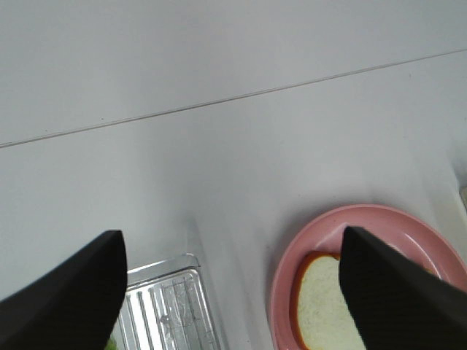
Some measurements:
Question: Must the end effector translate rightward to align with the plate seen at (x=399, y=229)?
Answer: yes

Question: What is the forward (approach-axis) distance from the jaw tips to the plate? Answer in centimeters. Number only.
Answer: 17

